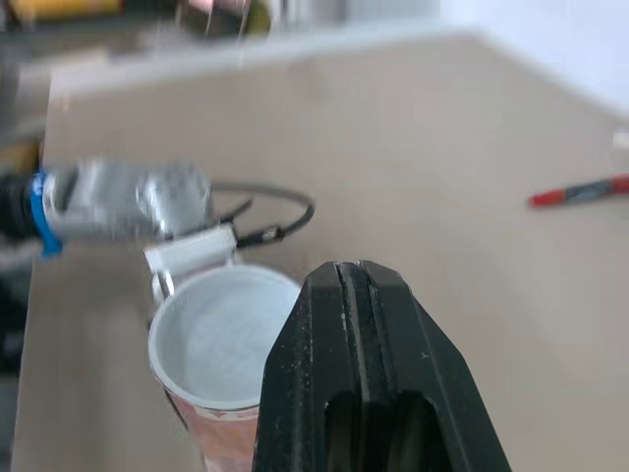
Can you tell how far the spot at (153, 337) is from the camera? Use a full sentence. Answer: The spot at (153, 337) lies at roughly 0.151 m from the camera.
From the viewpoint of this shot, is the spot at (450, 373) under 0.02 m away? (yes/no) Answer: no
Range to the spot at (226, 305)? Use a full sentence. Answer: The spot at (226, 305) appears at a camera distance of 0.170 m.
